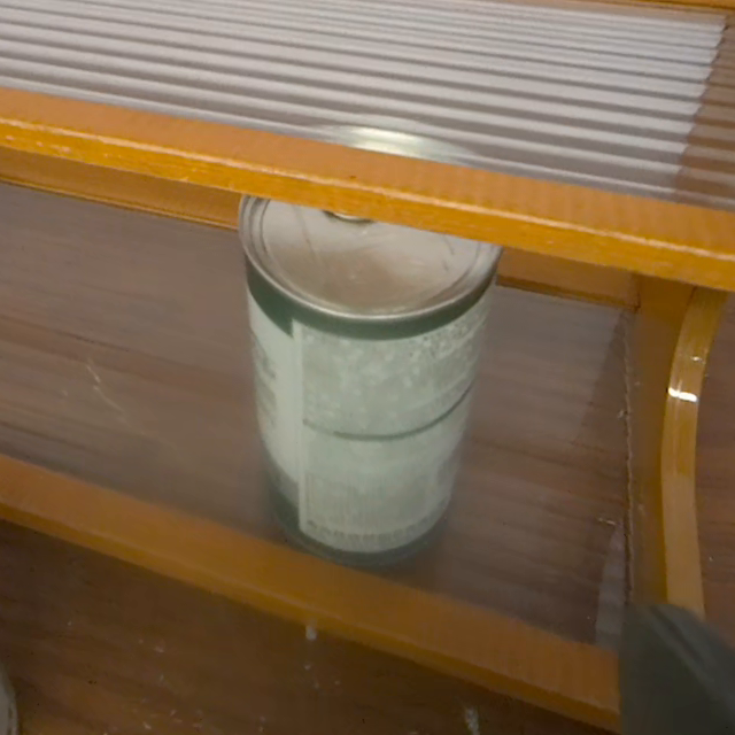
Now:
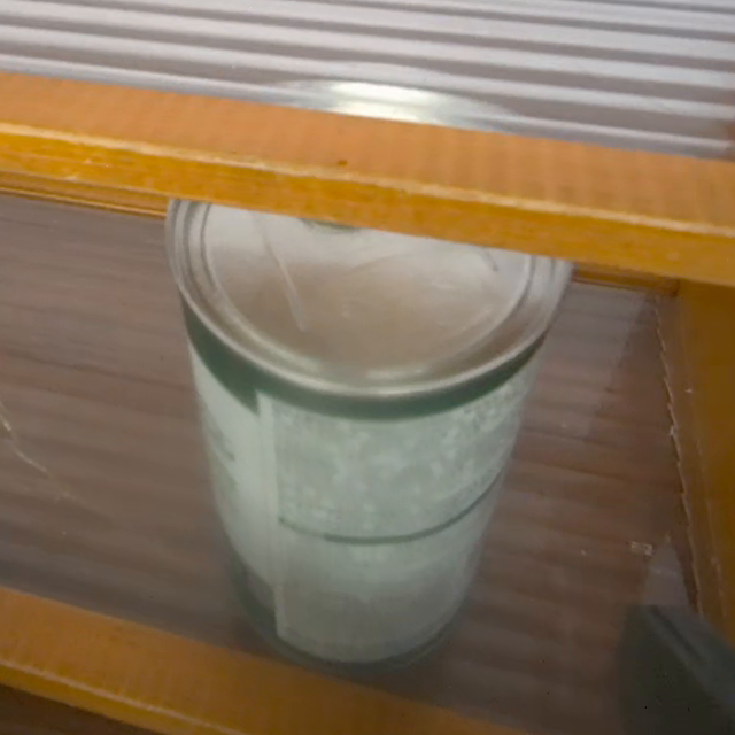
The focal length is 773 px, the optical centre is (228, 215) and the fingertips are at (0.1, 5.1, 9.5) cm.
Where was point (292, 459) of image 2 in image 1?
[313, 371]
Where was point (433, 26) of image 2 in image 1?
[428, 93]
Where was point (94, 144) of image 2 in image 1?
[199, 158]
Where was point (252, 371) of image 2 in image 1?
[289, 304]
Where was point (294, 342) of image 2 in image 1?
[317, 290]
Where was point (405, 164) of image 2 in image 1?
[392, 179]
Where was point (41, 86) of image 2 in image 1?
[163, 121]
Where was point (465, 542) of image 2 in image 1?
[436, 452]
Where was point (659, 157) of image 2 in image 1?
[556, 184]
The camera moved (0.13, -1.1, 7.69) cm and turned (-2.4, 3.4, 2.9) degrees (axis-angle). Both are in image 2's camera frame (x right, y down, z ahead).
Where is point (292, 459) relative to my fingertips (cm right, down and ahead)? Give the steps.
In image 1: (313, 371)
Lens distortion: small
Without the rotation = (313, 371) rotated by (2.4, -3.4, -2.9) degrees = (273, 334)
Disparity in y = 334 - 459 = -125 px
Pixels from centre = 334 - 215 = 119 px
Depth = (focal length · move down - pixels from centre · move ahead) / disparity = (773 · (-1.1) - 119 · 7.69) / (-125) = (-850.3 - 915.11) / (-125) = -1765.41 / (-125) = 14.1 cm
Right of the camera ≈ 1.2 cm
Down from the camera ≈ 4.2 cm
From the fingertips = (right, down, depth) - fingertips = (1.2, 4.2, 14.1) - (0.1, 5.1, 9.5) = (1.1, -0.9, 4.6) cm
Would closing now pinch that exact spot? no
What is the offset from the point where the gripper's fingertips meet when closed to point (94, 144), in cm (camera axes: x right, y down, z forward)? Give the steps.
In image 1: (199, 158)
Lens distortion: small
Without the rotation = (199, 158) rotated by (2.4, -3.4, -2.9) degrees = (149, 128)
Disparity in x = 149 - 94 = 55 px
Pixels from centre = 149 - 228 = -79 px
Depth = (focal length · move right - pixels from centre · move ahead) / disparity = (773 · 0.13 - (-79) · 7.69) / 55 = (100.49 - (-607.51)) / 55 = 708 / 55 = 12.9 cm
Right of the camera = (x - centre x) · depth / focal length = (94 - 228) · 12.9 / 773 = -2.2 cm
Down from the camera = (y - centre y) · depth / focal length = (144 - 215) · 12.9 / 773 = -1.2 cm
From the fingertips = (right, down, depth) - fingertips = (-2.2, -1.2, 12.9) - (0.1, 5.1, 9.5) = (-2.3, -6.3, 3.4) cm
Would closing now pinch that exact spot? no
